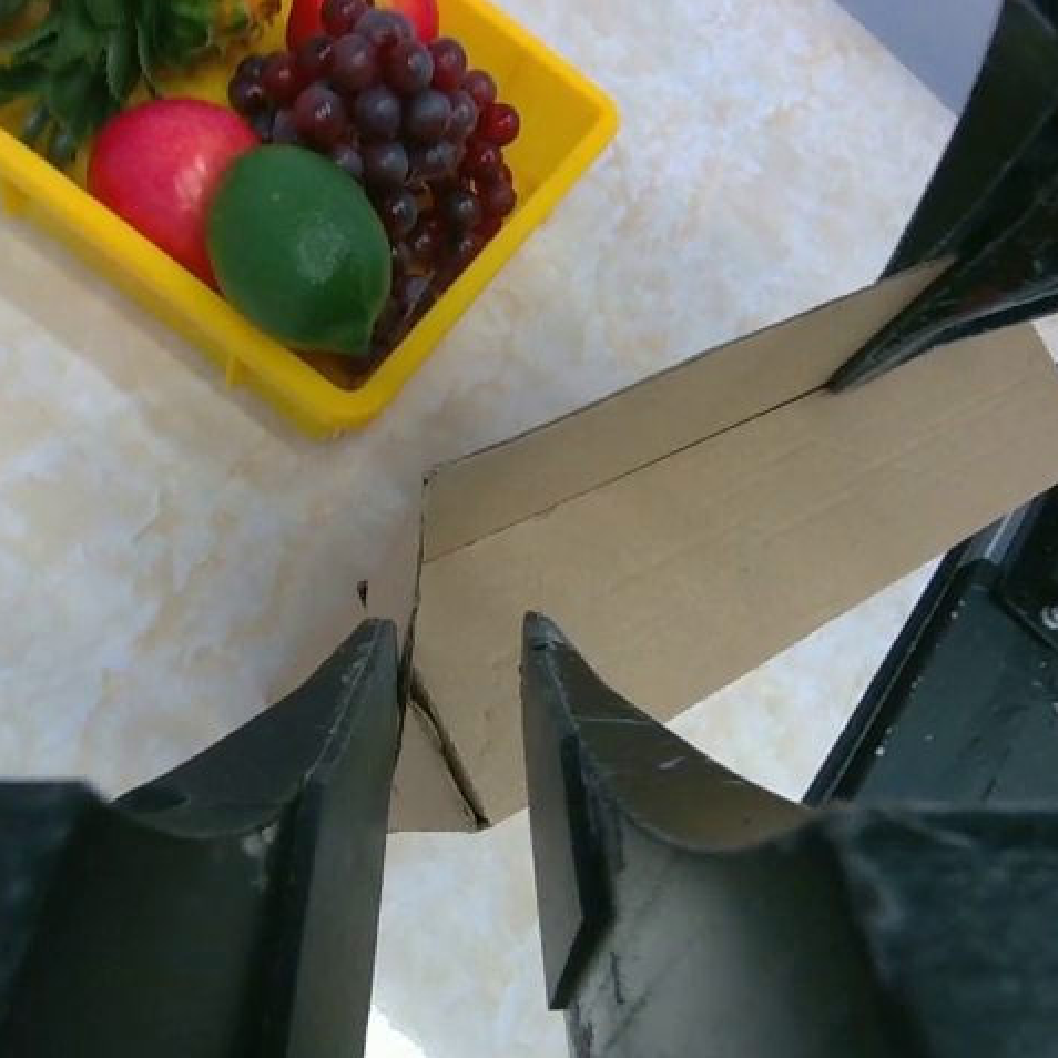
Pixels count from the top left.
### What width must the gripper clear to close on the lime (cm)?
7.2 cm.

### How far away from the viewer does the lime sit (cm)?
31.0 cm.

